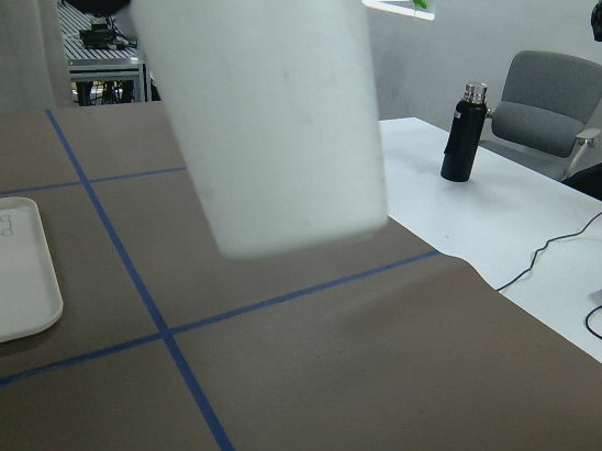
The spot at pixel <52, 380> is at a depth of 0.467 m.
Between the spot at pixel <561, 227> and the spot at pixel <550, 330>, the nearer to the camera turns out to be the spot at pixel <550, 330>.
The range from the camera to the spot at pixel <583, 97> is 2.244 m.
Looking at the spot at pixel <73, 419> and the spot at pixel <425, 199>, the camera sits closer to the spot at pixel <73, 419>.
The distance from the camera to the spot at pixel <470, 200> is 1.142 m.
